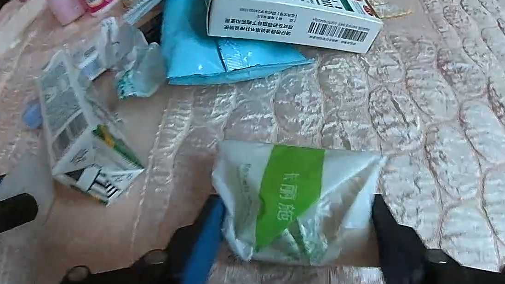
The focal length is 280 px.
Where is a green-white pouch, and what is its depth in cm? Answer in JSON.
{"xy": [296, 204], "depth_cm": 9.7}
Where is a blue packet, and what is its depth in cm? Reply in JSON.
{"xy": [196, 59], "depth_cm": 14.6}
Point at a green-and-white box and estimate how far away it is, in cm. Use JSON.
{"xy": [255, 2], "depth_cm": 13.7}
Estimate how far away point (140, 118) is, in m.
0.172
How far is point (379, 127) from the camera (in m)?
0.147
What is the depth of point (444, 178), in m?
0.125
